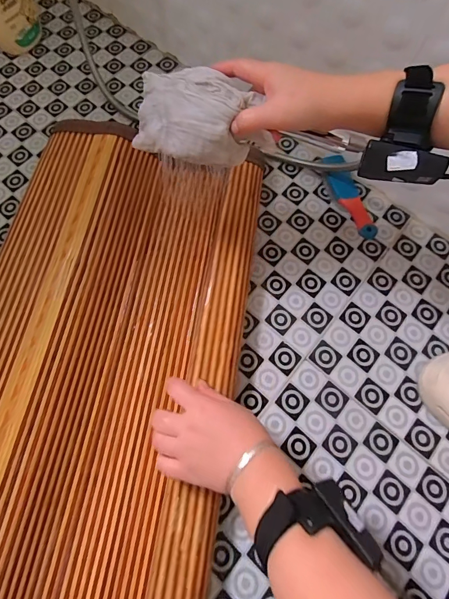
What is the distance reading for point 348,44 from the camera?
422mm

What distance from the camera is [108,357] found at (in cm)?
49.1

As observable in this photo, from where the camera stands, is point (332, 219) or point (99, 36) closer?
point (332, 219)

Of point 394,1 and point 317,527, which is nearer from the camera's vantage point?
point 317,527

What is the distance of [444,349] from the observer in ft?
1.76

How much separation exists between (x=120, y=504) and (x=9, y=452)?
144mm

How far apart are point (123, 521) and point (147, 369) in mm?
171

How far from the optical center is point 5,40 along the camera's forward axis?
0.62 metres

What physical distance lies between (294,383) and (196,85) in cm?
39.1

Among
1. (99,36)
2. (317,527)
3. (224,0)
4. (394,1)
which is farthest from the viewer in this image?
(99,36)

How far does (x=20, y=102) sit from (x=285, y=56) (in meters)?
0.50

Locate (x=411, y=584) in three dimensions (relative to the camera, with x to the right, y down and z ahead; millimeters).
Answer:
(205, 307, 468)

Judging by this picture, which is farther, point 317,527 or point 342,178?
point 342,178

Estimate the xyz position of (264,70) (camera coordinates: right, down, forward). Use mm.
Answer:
(40, -231, 334)

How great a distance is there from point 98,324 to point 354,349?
0.35 m

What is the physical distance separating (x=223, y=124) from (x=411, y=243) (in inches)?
15.26

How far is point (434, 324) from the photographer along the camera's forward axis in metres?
0.55

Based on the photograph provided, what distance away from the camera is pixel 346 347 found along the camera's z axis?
532 mm

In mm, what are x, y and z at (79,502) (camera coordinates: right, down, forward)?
(-171, 231, 454)

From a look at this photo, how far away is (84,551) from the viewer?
45.1cm

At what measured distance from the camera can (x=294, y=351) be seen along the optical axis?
0.53 metres

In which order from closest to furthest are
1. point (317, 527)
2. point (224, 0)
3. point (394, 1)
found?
point (317, 527), point (394, 1), point (224, 0)

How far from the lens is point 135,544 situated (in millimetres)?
460
